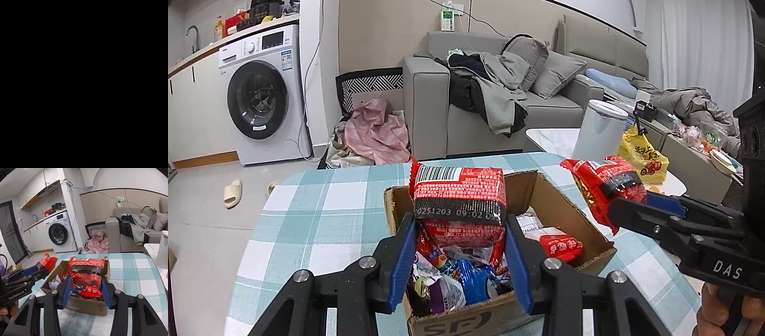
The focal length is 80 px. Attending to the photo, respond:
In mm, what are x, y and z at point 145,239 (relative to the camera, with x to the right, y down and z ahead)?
(929, -206, 938)

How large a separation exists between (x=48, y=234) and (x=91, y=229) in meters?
1.163

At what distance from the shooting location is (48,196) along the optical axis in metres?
1.893

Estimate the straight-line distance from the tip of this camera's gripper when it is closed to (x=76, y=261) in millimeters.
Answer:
35

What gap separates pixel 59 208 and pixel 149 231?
1.988 meters

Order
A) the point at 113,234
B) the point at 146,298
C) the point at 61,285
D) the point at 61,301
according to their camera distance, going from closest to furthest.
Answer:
1. the point at 61,301
2. the point at 61,285
3. the point at 146,298
4. the point at 113,234

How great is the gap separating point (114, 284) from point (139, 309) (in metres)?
0.287

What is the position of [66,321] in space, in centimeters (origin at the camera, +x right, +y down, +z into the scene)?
(-6.7, 24.5, 19.7)

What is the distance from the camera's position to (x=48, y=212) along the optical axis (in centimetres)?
184.8

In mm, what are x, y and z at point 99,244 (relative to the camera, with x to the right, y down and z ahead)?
(363, -176, 1830)

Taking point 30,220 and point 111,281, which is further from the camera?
point 30,220

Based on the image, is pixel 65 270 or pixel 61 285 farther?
pixel 65 270

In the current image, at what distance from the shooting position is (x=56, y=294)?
0.070 m

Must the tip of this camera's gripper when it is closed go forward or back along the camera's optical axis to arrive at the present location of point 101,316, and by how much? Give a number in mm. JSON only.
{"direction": "forward", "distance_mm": 67}

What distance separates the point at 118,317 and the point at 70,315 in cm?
26.6

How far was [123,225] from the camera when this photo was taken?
3.522 ft

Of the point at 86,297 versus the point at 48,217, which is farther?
the point at 48,217

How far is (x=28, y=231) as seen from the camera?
2.177m

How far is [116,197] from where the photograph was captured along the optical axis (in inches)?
57.74

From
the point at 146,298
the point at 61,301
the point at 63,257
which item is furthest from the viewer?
the point at 63,257

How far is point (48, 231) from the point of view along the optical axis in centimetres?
180.3

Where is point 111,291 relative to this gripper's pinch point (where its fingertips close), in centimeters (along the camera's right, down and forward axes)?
(2.6, -0.2, -5.2)

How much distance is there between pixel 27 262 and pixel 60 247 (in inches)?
52.83

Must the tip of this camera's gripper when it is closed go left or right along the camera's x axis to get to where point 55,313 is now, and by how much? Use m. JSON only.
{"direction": "left", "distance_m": 0.028}

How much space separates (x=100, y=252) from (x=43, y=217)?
6.759 ft

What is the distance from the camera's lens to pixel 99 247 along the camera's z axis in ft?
5.748

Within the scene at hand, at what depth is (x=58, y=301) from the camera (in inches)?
2.56
